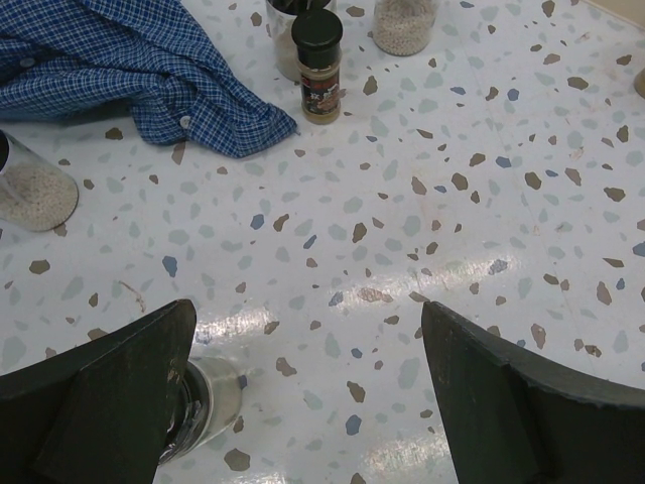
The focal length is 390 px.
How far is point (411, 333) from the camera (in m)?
0.338
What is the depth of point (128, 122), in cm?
40.4
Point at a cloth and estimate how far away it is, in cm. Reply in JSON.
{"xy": [75, 55], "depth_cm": 36.8}
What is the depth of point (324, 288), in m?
0.351
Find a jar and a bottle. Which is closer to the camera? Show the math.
Jar: at (404, 22), depth ≈ 38.4 cm
Bottle: at (316, 30), depth ≈ 30.4 cm
Comparison: 30.4 < 38.4
Closer to the camera: bottle
